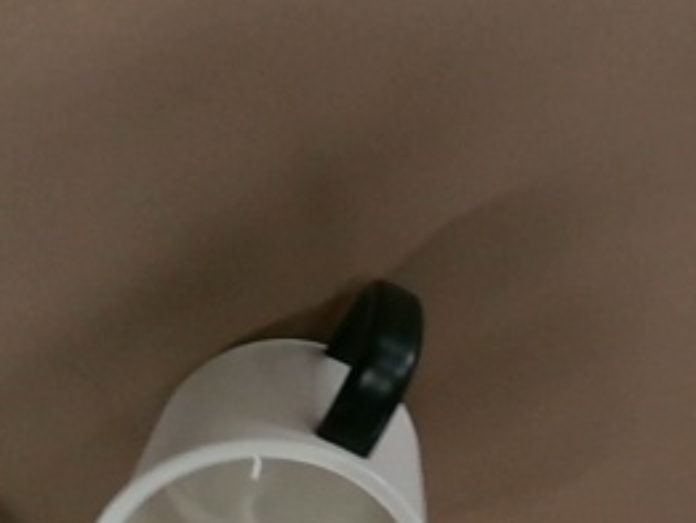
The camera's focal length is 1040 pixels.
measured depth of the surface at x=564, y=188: 327 millimetres
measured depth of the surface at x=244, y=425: 284 millimetres
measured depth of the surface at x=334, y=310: 343 millimetres
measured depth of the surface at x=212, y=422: 292 millimetres
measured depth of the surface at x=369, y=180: 329 millimetres
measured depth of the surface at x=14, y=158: 331 millimetres
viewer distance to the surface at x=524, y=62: 316 millimetres
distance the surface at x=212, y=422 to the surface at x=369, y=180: 91 millimetres
